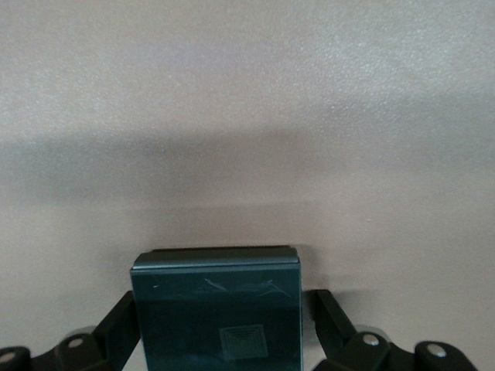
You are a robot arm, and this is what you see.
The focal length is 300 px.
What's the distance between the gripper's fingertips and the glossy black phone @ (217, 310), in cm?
3.6 centimeters

